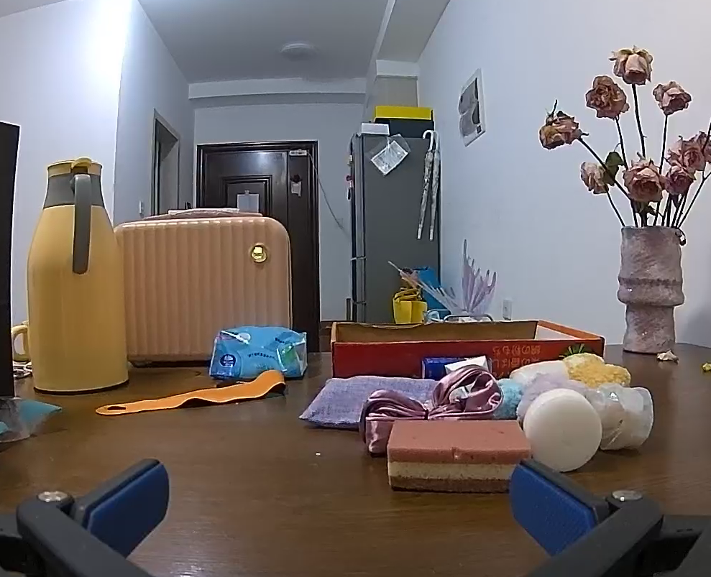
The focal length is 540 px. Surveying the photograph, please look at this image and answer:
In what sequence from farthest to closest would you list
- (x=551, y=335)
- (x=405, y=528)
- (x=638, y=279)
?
(x=638, y=279)
(x=551, y=335)
(x=405, y=528)

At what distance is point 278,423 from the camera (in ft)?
1.67

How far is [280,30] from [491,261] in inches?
97.51

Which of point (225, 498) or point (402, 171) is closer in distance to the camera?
point (225, 498)

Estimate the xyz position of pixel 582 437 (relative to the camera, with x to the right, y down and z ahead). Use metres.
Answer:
(0.167, 0.106, 0.357)

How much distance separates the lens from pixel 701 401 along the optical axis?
53.6cm

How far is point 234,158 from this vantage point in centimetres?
495.6

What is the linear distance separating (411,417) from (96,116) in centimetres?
298.5

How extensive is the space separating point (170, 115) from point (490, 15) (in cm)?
273.4

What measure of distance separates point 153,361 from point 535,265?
5.071ft

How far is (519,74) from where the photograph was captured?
78.06 inches

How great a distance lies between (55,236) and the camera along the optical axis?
1.960 feet

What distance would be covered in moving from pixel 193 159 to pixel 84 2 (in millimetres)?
2190

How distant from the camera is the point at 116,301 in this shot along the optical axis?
0.66m

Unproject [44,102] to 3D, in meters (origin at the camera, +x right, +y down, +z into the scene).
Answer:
(-1.834, -1.154, 2.696)

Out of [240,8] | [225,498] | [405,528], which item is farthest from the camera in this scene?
[240,8]

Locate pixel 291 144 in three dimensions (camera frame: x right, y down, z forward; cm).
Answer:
(-60.1, -138.3, 498.6)

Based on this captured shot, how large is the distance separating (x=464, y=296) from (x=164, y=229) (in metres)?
2.27

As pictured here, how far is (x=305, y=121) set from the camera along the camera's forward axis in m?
5.00

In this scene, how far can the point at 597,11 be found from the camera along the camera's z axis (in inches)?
51.93

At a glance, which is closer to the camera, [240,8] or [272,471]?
[272,471]

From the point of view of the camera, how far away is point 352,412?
19.16 inches

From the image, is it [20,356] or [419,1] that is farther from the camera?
[419,1]
